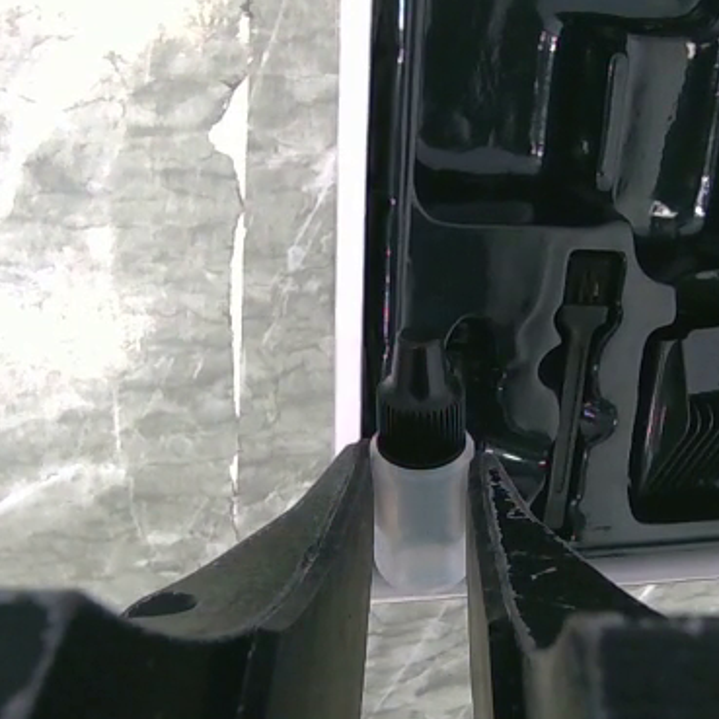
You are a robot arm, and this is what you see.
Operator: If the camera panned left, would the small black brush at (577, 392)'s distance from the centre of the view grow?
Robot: Yes
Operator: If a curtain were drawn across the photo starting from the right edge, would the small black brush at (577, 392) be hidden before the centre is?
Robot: Yes
